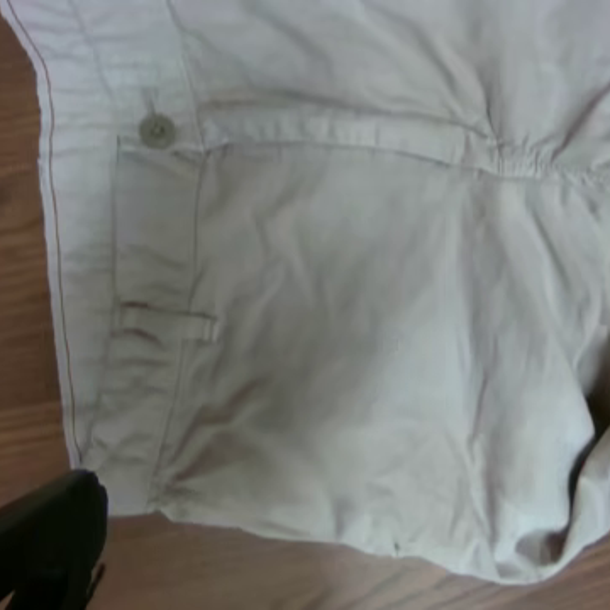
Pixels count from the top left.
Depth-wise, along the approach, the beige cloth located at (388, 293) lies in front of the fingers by 0.22 m.
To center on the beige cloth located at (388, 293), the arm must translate right.
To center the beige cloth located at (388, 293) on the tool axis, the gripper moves 0.01 m right and 0.06 m down.
